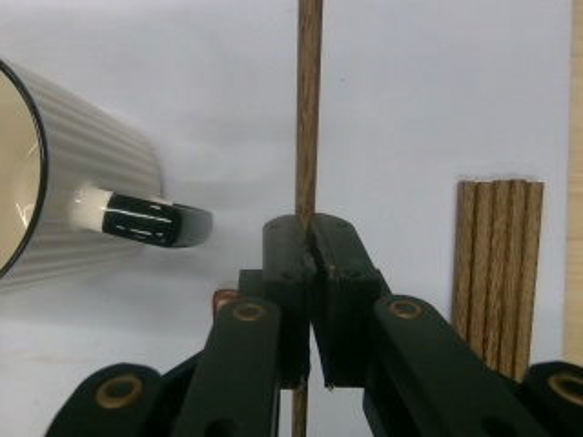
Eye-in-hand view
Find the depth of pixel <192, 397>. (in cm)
Approx. 5.2 centimeters.

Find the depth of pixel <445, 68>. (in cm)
Approx. 19.9 centimeters.

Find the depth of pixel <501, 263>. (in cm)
Approx. 18.7 centimeters.

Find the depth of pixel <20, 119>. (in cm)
Approx. 17.7 centimeters.

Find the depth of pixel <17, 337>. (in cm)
Approx. 20.9 centimeters.

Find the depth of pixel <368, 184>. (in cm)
Approx. 20.0 centimeters.

